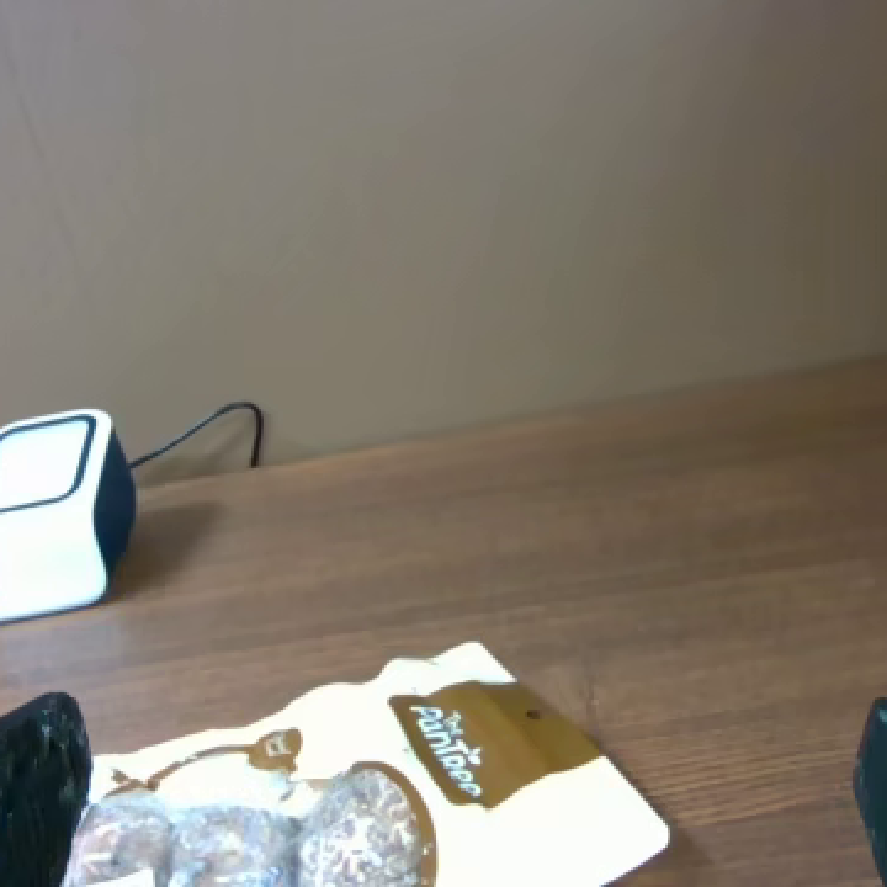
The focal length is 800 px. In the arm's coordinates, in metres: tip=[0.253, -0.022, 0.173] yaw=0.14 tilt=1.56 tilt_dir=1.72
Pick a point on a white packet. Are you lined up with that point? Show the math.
White packet: at (417, 779)
Where the gripper would land if lowered straight down: below the image
Gap right in the image ≈ -0.046 m
Gap up in the image ≈ 0.140 m
Image right, in the arm's axes = (cos(yaw), sin(yaw)) = (cos(0.14), sin(0.14)) = (0.990, 0.140)
Image up, in the arm's axes = (-sin(yaw), cos(yaw)) = (-0.140, 0.990)
Move = gap right × image right + gap up × image up = -0.046 × (0.990, 0.140) + 0.140 × (-0.140, 0.990) = (-0.065, 0.132) m
Goal = tip + move = (0.253, -0.022) + (-0.065, 0.132) = (0.188, 0.110) m
Length of the move = √((-0.065)² + 0.132²) = 0.147 m
Lined up (within 0.02 m)? 0.147 ≥ 0.02, so no
